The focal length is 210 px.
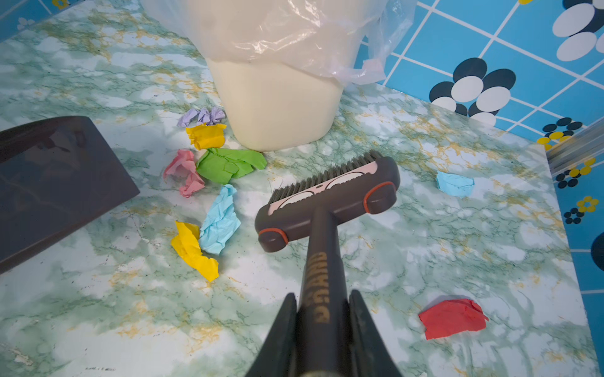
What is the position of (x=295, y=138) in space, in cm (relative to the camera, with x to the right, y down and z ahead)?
(-3.9, -6.9, 35.9)

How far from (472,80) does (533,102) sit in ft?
0.412

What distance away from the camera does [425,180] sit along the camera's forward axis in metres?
0.388

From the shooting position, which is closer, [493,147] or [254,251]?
[254,251]

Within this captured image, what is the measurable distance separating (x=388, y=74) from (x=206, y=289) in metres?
0.510

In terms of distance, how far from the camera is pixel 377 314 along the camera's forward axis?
0.906 feet

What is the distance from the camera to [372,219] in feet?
1.108

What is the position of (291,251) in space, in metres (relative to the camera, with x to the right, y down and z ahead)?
(-0.038, 0.092, 0.299)

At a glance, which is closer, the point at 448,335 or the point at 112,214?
the point at 448,335

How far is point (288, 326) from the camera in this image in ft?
0.227

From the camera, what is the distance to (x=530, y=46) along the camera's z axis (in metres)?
0.364

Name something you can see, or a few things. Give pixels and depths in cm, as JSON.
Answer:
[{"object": "light blue scrap", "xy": [454, 183], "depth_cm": 37.3}, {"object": "dark brush", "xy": [326, 202], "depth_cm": 16.8}]

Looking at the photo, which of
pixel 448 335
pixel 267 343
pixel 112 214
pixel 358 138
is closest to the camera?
pixel 267 343

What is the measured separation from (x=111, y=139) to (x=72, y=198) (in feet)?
0.732

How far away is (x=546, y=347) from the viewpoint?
285 mm

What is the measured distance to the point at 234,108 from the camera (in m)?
0.279

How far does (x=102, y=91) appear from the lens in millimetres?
379

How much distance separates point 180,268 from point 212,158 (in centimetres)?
15.4
